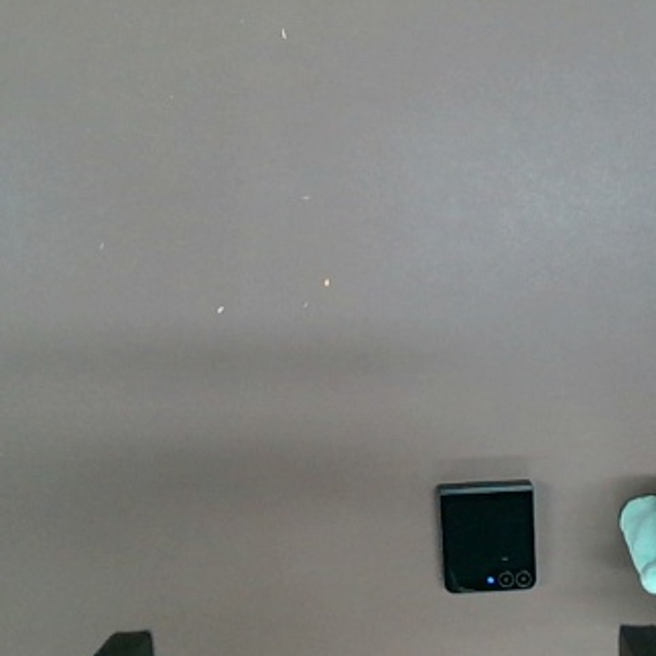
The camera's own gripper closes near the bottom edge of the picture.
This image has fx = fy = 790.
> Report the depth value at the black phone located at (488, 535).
59.0cm
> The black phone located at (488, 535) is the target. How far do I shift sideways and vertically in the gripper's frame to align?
5.2cm to the right, 12.3cm down
